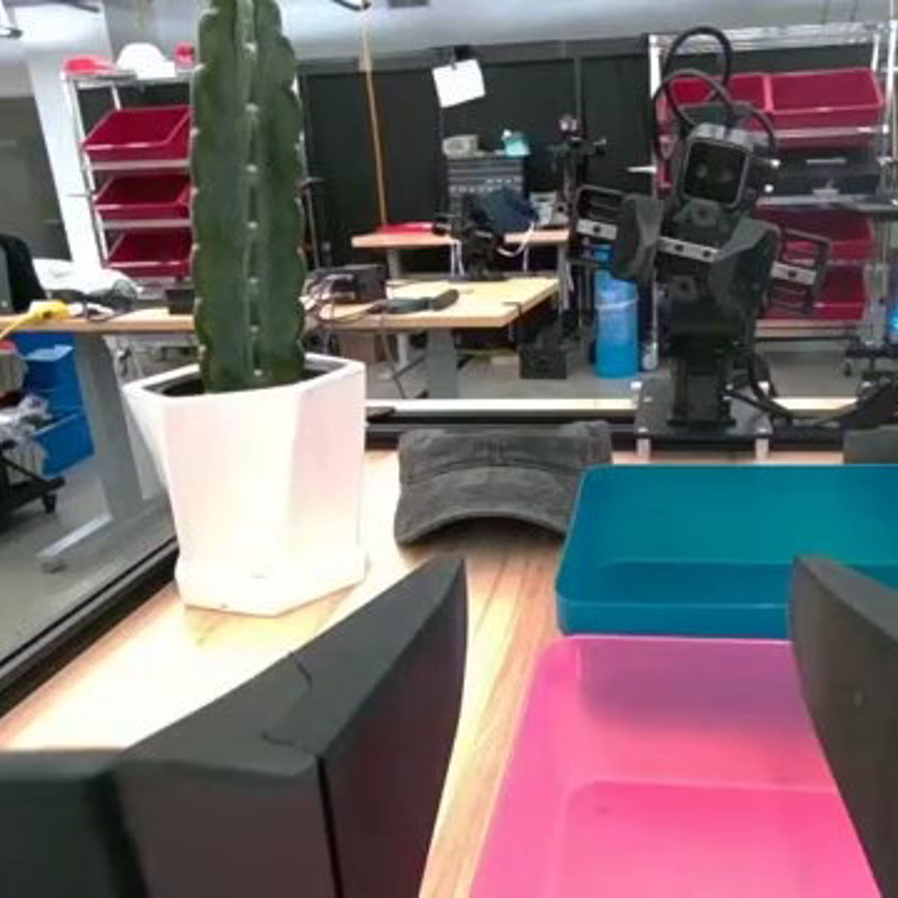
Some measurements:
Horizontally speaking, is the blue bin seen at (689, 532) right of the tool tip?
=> yes
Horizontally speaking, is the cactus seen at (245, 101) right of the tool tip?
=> no
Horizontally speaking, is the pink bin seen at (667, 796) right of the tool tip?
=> yes
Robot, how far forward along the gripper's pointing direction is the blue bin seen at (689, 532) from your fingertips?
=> 0.394 meters
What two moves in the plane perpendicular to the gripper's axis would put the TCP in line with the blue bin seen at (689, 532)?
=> right 0.074 meters, then down 0.176 meters
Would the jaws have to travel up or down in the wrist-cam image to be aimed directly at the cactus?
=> up
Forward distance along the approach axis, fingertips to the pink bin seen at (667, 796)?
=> 0.180 meters
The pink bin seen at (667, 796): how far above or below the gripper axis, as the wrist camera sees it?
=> down 0.201 meters
